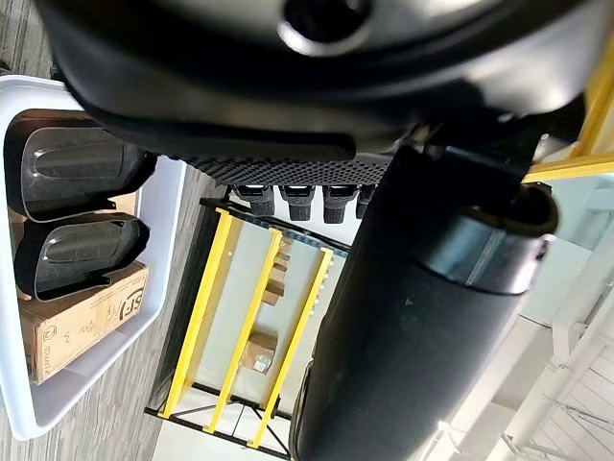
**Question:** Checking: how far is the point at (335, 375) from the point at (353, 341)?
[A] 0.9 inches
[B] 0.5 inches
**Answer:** B

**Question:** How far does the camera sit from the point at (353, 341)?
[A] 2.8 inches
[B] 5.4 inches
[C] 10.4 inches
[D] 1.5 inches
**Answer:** A

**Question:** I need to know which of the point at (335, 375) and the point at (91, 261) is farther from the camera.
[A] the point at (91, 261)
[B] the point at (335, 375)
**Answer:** A

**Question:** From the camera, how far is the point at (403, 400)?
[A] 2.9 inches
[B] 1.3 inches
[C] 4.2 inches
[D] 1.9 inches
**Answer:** A

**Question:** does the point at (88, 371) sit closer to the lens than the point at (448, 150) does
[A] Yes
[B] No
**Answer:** B

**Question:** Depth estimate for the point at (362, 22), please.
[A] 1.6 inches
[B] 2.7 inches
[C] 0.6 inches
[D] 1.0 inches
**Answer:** A

